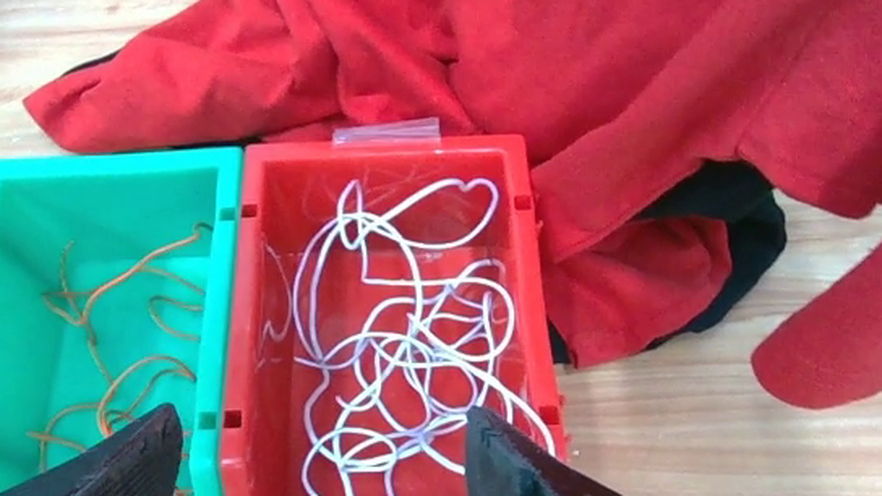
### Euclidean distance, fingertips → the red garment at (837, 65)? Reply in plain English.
Measured from the fingertips, the red garment at (837, 65) is 14.9 cm away.

